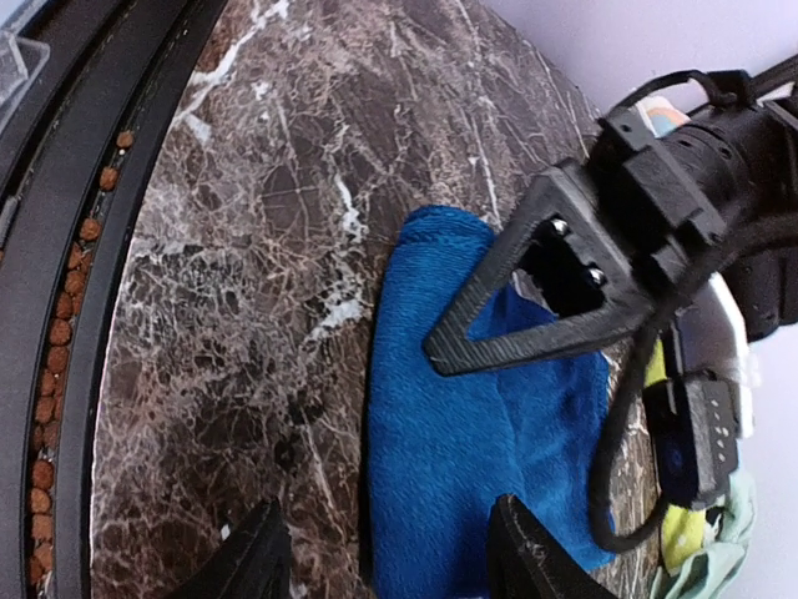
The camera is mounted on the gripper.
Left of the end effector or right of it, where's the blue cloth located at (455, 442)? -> Right
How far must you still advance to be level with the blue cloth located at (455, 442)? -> Roughly 3.4 cm
